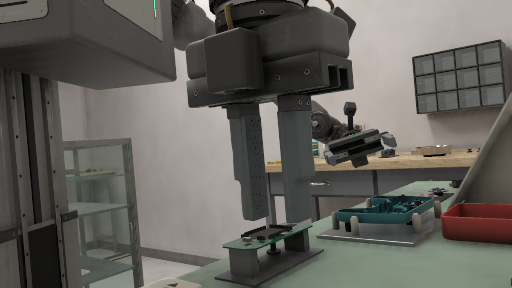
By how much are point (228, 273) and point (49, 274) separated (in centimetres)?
39.8

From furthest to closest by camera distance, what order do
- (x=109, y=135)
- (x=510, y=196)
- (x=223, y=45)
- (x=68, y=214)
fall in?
(x=109, y=135) → (x=68, y=214) → (x=510, y=196) → (x=223, y=45)

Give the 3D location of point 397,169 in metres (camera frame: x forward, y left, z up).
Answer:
(1.752, -0.616, -0.111)

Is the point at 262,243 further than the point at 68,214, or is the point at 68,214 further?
the point at 68,214

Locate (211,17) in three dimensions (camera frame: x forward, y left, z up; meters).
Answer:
(3.193, 0.353, 1.004)

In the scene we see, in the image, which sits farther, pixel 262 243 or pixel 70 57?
pixel 70 57

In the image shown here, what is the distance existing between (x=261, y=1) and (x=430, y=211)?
52.0 centimetres

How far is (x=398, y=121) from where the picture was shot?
2.31m

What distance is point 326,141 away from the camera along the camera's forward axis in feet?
3.40

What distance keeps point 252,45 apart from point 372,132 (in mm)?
670

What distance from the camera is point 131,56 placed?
0.60 m

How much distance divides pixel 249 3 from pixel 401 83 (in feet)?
7.26

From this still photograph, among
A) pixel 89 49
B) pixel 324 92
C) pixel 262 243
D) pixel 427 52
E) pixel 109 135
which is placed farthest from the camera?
pixel 109 135

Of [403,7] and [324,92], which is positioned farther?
[403,7]

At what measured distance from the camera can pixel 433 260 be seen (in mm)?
424

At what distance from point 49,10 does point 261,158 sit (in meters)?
0.33

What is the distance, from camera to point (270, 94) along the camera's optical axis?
0.838 ft

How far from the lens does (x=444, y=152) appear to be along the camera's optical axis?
5.476 ft

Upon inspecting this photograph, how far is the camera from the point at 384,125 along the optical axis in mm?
2364

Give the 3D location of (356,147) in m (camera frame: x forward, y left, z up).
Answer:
(0.872, -0.218, -0.008)

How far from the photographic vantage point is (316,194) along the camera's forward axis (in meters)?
2.02

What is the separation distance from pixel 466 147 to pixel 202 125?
197.6 cm

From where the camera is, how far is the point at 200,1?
3261mm
